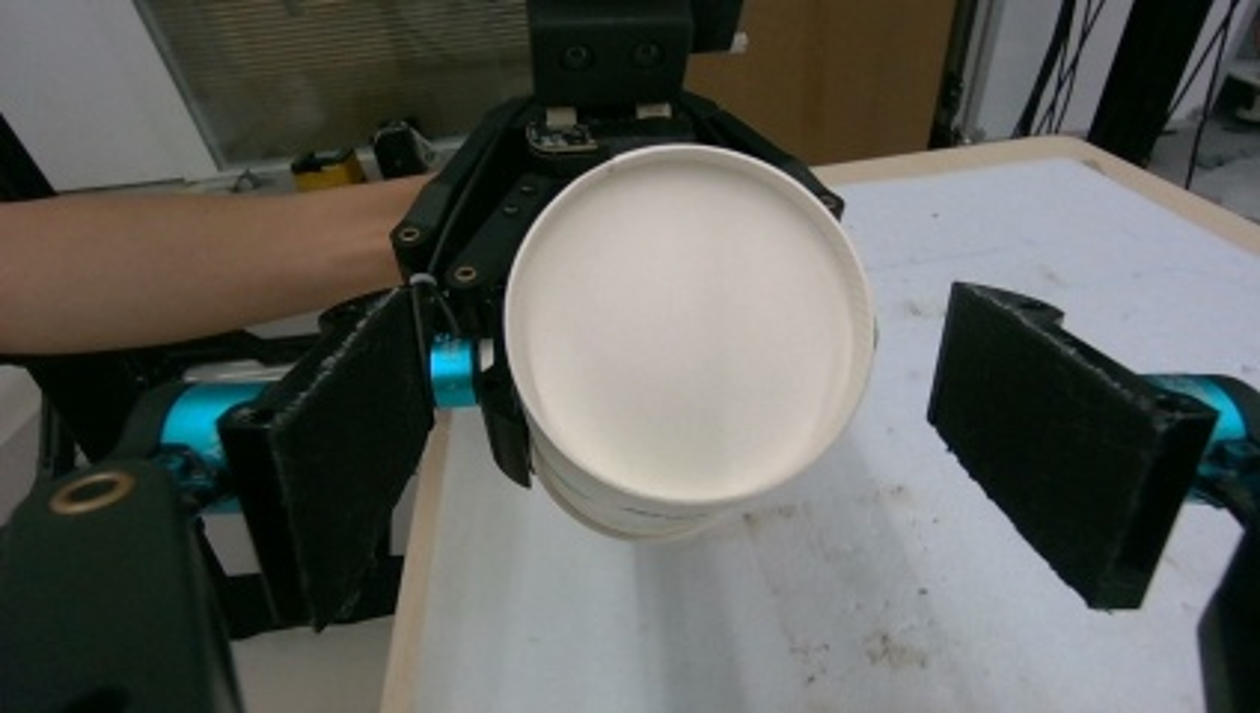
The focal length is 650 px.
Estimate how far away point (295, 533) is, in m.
0.067
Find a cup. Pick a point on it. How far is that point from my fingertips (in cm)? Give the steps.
Where the fingertips would meet: at (680, 393), depth ≈ 11.2 cm
Cup: at (687, 340), depth ≈ 10.0 cm
Forward = object depth − fingertip depth = 10.0 − 11.2 = -1.2 cm
Right of the fingertips ≈ 0.0 cm
Down from the fingertips ≈ -0.9 cm
Total distance = √(forward² + right² + down²) = √((-1.2)² + 0.0² + (-0.9)²) = 1.5 cm
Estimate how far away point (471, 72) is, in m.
2.316
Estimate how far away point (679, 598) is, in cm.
25.7
